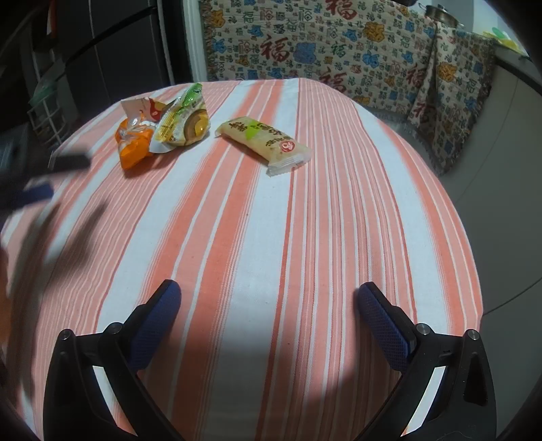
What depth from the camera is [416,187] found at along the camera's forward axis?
144mm

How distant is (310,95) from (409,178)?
7.66 inches

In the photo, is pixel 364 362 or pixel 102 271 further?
pixel 102 271

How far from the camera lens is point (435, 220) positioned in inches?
4.90

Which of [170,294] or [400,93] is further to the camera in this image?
[400,93]

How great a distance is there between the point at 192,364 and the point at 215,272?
0.176 feet

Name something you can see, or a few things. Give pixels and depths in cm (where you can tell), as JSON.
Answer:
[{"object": "wire rack", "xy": [44, 111]}, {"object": "patterned cloth", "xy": [338, 44]}, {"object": "orange wrapper", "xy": [133, 145], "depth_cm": 14.6}, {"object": "pale bar wrapper", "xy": [264, 141], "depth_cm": 16.1}, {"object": "round striped table", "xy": [271, 220], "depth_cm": 13.3}]

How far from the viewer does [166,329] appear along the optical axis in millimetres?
84

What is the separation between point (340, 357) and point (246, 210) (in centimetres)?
10.6

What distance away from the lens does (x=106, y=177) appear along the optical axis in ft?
0.56

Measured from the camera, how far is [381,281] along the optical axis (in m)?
0.10

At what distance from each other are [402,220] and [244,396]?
0.482ft

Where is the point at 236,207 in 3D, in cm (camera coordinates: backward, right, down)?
(-14.0, -2.2, -1.2)

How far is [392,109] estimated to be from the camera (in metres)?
0.68

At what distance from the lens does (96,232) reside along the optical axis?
12.9 cm

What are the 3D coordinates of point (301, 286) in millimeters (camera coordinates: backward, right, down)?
(-106, 18, 33)

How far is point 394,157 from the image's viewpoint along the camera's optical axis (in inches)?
6.66

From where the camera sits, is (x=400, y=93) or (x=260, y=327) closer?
(x=260, y=327)
